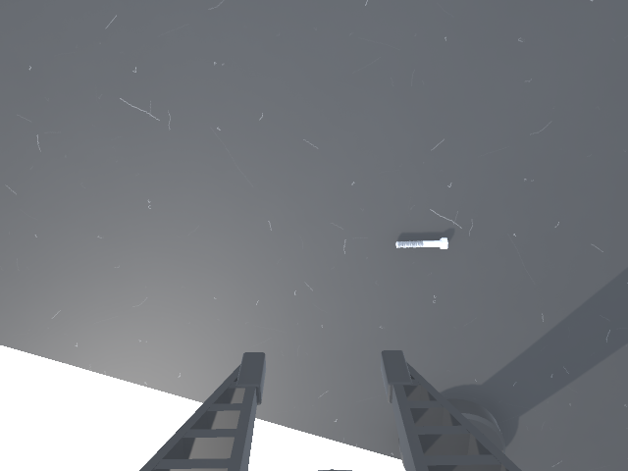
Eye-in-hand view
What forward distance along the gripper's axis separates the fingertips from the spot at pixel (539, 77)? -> 0.209 metres
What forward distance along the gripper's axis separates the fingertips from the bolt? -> 0.205 metres
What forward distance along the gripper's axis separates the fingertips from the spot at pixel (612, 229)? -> 0.209 metres
